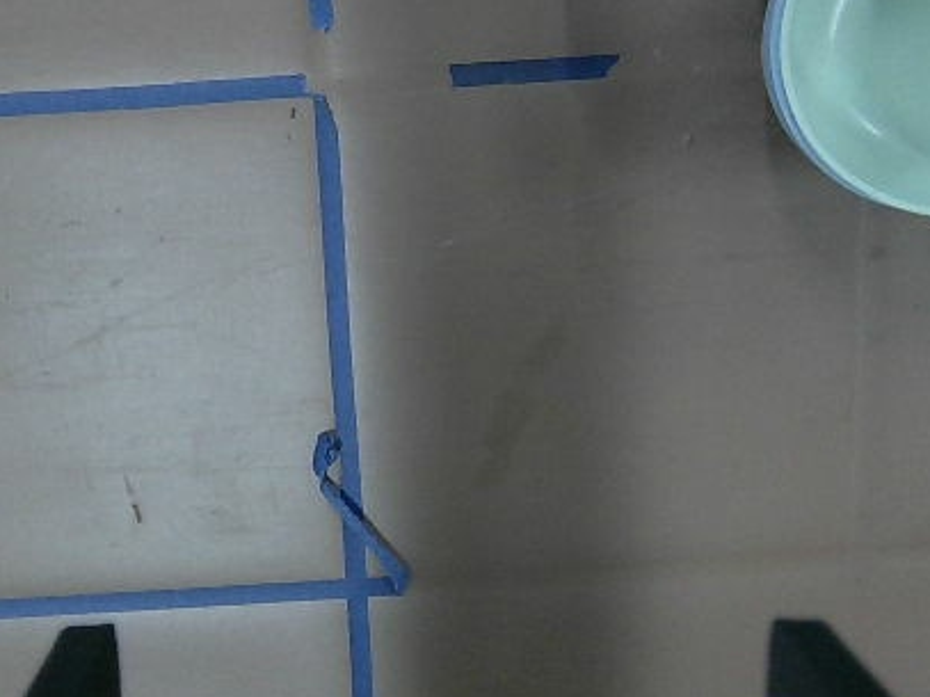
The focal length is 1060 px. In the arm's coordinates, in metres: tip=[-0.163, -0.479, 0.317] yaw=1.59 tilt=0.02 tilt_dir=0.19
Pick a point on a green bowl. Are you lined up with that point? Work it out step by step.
Green bowl: at (926, 42)
Spot straight below the gripper: (397, 289)
Error right in the image ≈ 0.225 m
Error up in the image ≈ 0.105 m
Image right, in the arm's axes = (cos(yaw), sin(yaw)) = (cos(1.59), sin(1.59)) = (-0.019, 1.000)
Image up, in the arm's axes = (-sin(yaw), cos(yaw)) = (-1.000, -0.019)
Move = error right · image right + error up · image up = 0.225 · (-0.019, 1.000) + 0.105 · (-1.000, -0.019) = (-0.109, 0.223) m
Target = tip + move = (-0.163, -0.479) + (-0.109, 0.223) = (-0.272, -0.256) m
Length of the move = √((-0.109)² + 0.223²) = 0.248 m
Lined up (within 0.02 m)? 0.248 ≥ 0.02, so no
